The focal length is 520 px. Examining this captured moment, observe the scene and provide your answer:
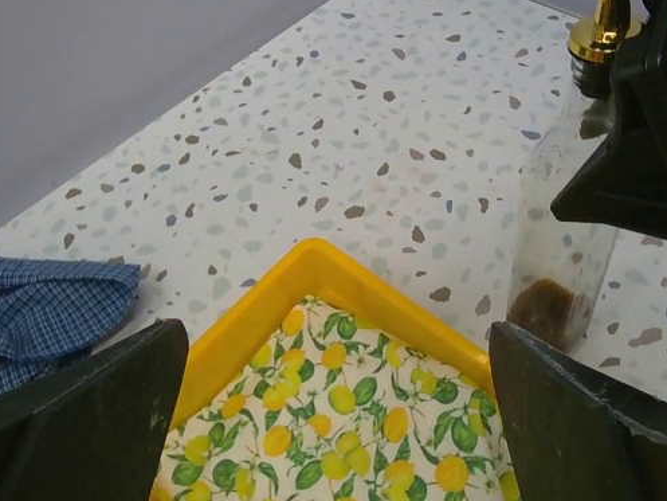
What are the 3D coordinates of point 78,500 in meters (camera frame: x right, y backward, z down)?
(-0.045, -0.095, 0.044)

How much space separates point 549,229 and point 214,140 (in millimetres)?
436

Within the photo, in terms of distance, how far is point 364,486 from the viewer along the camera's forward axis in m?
0.352

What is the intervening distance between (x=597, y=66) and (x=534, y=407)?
19.3 cm

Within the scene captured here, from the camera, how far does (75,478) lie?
0.094m

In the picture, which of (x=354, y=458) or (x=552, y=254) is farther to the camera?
(x=354, y=458)

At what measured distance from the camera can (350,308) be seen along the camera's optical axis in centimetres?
45.1

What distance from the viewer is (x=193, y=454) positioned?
411mm

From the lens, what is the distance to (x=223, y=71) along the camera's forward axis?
70.7 centimetres

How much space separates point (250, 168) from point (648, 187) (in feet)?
1.439

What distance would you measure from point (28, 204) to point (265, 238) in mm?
301

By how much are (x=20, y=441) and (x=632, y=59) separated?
20.7 centimetres

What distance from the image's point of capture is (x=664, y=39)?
175 millimetres

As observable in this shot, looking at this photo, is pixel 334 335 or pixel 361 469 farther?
pixel 334 335

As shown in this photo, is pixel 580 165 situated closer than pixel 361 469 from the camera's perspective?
Yes

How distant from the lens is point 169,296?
1.693ft

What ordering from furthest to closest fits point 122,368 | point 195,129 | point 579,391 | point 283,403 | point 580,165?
point 195,129
point 283,403
point 580,165
point 122,368
point 579,391

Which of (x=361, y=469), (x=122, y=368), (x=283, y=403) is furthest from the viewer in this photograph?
(x=283, y=403)

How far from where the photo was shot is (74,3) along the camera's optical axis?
1.857ft

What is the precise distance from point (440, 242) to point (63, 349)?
349 mm

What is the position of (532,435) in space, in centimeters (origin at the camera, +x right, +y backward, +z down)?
(4.3, -11.1, 4.0)

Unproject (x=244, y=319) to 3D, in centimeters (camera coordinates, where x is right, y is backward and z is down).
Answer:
(-7.1, -42.8, 5.5)

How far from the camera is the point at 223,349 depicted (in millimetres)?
427
